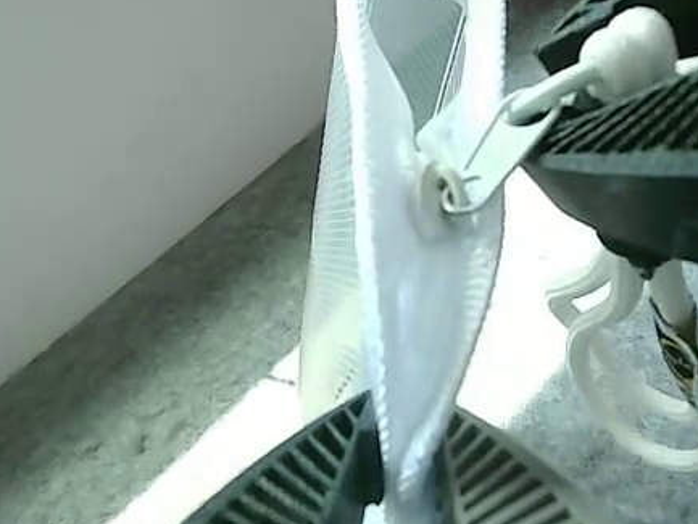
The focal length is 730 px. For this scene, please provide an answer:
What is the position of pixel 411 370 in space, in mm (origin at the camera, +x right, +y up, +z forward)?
(11, -19, 124)

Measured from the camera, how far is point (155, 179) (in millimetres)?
477

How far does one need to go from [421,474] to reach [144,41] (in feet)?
1.283

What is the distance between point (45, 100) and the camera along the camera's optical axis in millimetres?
425

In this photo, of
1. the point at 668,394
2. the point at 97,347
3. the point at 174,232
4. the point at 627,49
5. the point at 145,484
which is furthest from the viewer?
the point at 174,232

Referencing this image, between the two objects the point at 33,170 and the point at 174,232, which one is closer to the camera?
the point at 33,170

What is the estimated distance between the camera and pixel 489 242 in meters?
0.133

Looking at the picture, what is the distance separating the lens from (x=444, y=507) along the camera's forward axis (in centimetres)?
10.9

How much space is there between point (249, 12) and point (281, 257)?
168mm

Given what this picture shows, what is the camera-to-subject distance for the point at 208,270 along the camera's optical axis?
0.440 m

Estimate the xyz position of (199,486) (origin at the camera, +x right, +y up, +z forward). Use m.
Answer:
(-0.065, -0.098, 0.319)

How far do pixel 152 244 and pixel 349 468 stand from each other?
0.398 metres

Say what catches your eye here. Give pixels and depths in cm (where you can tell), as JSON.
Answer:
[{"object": "white looped cord", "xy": [619, 390]}, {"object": "zipper slider", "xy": [452, 186], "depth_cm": 13.6}]

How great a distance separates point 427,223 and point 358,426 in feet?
0.129

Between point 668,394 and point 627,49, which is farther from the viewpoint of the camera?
point 668,394

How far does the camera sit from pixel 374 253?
129 millimetres

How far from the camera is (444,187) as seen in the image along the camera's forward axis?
136 millimetres

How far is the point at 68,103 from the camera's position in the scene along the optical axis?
17.07 inches
